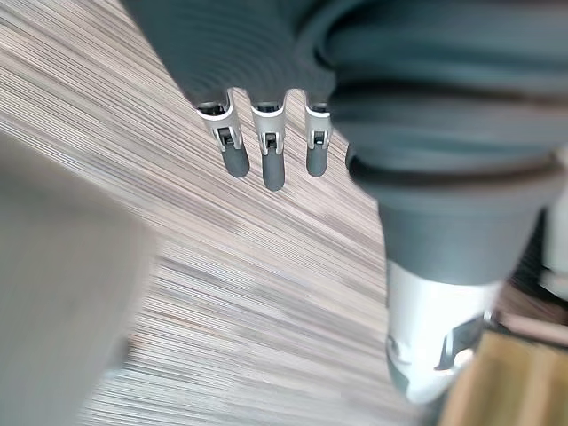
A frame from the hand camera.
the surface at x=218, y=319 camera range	55.9 cm
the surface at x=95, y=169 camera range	46.6 cm
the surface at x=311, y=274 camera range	65.8 cm
